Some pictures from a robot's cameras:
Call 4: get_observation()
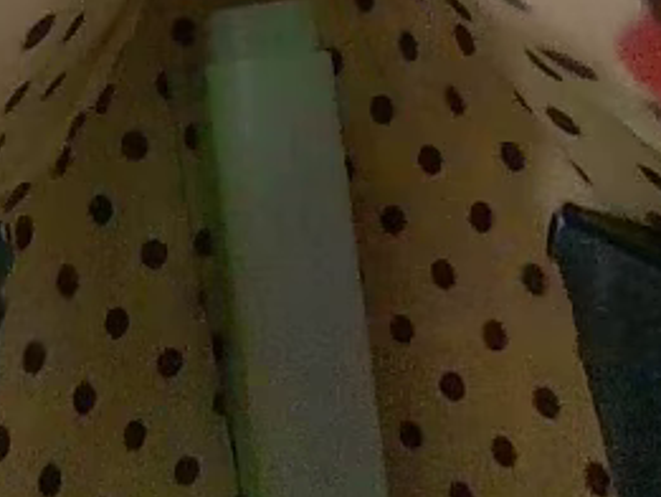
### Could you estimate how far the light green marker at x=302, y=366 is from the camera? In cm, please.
12.5 centimetres

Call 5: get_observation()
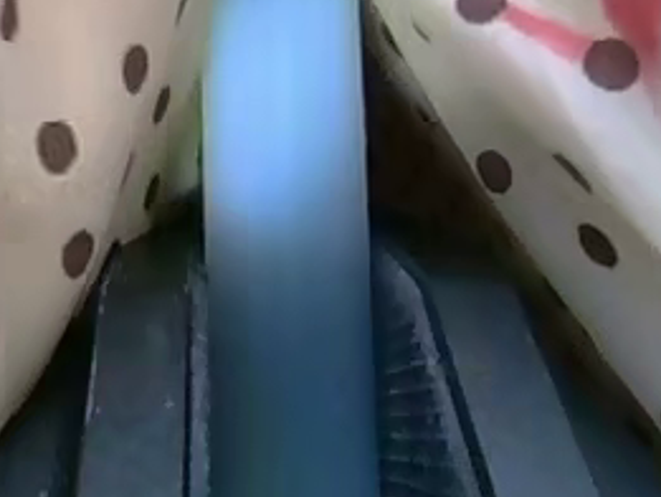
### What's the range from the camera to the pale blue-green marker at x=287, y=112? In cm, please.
8.0 centimetres

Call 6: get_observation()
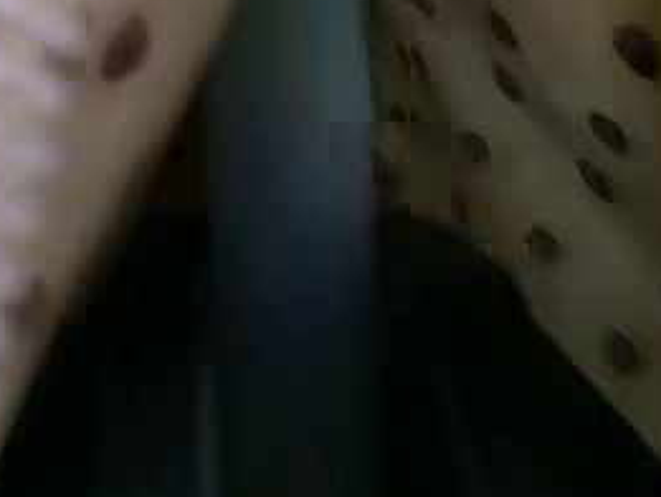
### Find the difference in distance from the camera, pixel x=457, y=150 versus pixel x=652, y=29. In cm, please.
2.4 centimetres

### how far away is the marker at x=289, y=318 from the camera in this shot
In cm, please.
7.0 centimetres

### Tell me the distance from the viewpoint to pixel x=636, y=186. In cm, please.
7.3 centimetres

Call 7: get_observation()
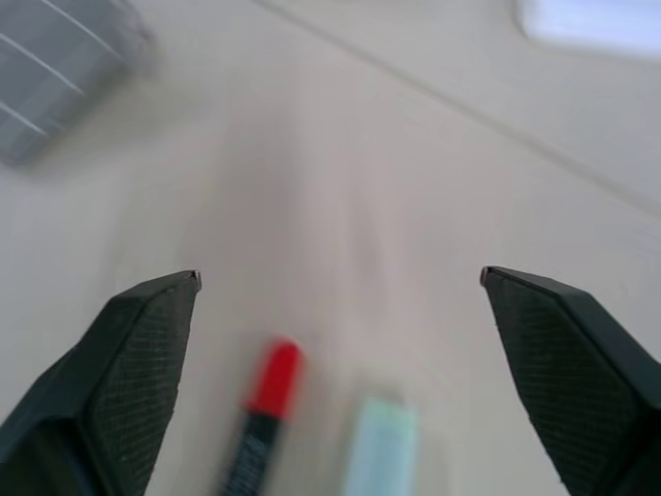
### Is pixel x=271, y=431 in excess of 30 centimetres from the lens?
no

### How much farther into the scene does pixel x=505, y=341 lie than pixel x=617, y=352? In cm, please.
3.1 centimetres

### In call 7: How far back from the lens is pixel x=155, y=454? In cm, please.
7.6 centimetres

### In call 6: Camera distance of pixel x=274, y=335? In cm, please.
6.9 centimetres

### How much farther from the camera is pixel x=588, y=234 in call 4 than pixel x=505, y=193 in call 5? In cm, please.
2.3 centimetres

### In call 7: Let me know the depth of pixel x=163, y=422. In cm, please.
8.0 centimetres

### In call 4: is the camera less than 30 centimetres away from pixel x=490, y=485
yes

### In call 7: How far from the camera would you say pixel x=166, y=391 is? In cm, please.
8.2 centimetres

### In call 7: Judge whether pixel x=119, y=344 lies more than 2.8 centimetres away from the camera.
yes

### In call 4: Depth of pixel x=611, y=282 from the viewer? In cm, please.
9.3 centimetres

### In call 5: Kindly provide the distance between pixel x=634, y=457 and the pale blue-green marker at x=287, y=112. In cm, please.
3.6 centimetres

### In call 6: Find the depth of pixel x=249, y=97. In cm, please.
7.0 centimetres

